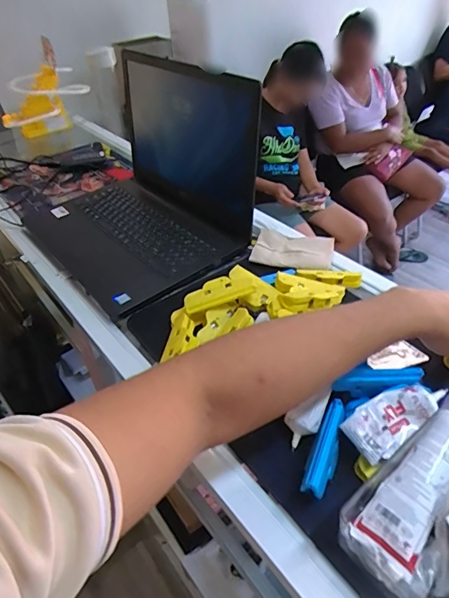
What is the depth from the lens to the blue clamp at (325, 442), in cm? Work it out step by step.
Opposite edges: (342, 402), (310, 493)
Actual size parallel to the image plane ≈ 9.6 cm
Size in the image = √((342 - 310)² + (493 - 402)²) = 96 px
Focal length ≈ 430 px
Depth = focal length · actual size / size in the image = 430 · 9.6 / 96 = 43.0 cm
